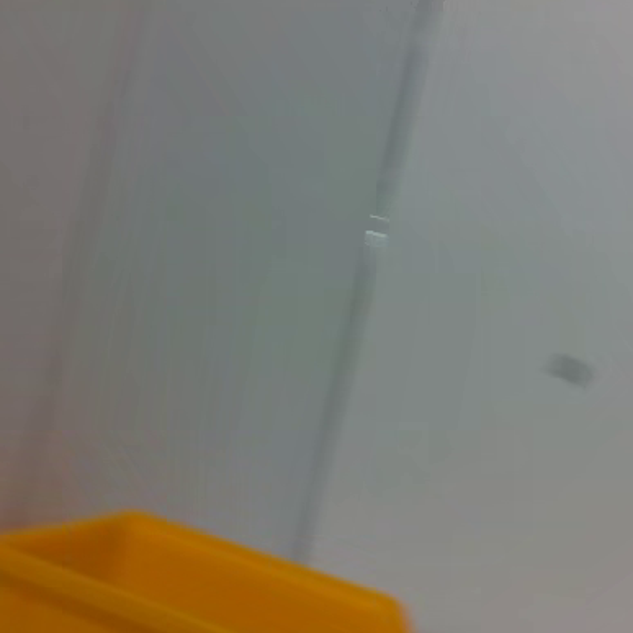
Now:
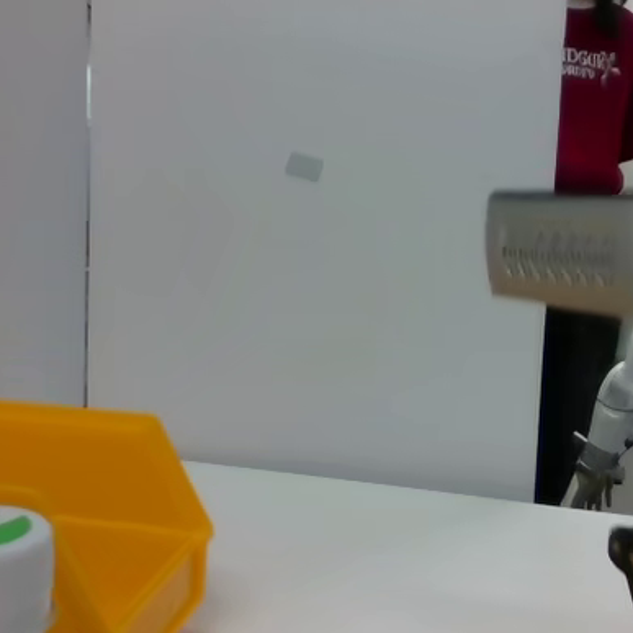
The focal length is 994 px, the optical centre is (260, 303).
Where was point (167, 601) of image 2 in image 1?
out of view
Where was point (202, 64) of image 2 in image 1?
[489, 254]
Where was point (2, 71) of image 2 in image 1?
[307, 237]
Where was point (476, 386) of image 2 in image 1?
out of view
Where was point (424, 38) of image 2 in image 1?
out of view
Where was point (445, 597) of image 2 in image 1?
out of view
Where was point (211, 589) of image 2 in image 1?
out of view
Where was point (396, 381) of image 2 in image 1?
out of view
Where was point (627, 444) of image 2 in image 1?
out of view
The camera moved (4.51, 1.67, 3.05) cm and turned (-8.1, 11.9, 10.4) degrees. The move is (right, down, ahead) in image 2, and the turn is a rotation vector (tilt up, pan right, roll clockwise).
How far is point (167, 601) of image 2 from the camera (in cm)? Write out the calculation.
Same point in image 1: out of view, so can't triangulate
Depth by eye: about 48.3 cm
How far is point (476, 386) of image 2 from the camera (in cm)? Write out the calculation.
Same point in image 1: out of view, so can't triangulate
Depth by eye: about 83.7 cm
